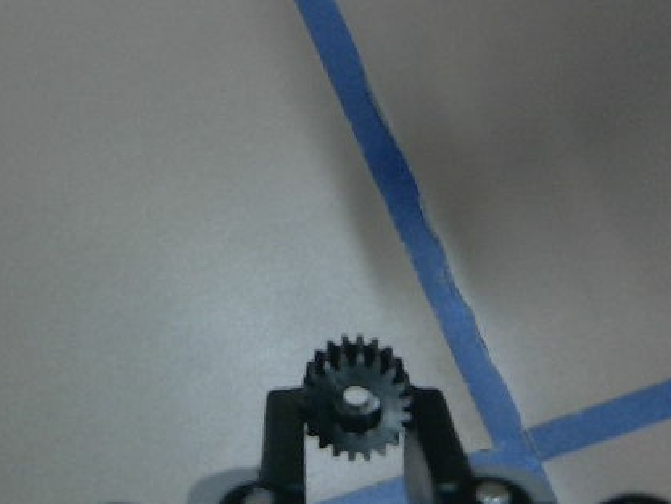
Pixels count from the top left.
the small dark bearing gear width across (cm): 2.2
